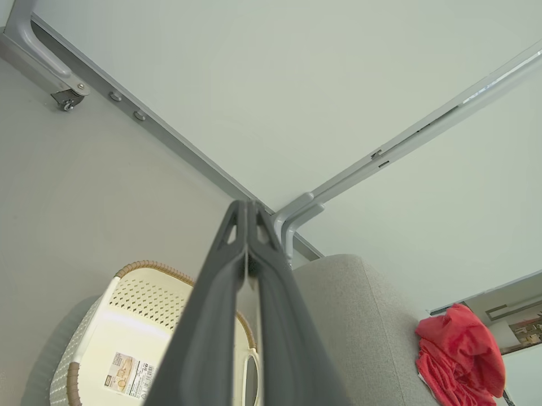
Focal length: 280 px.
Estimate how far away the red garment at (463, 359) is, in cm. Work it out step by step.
Actual size: about 13.7 cm
Endpoints: (424, 379), (496, 344)
Size in the image = sqrt((496 - 424)^2 + (379 - 344)^2) = 80 px
Distance from the camera = focal length * actual size / size in the image = 280 * 13.7 / 80 = 48.0 cm
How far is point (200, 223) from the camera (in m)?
0.817
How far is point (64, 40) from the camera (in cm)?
70.5
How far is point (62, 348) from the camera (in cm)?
42.4
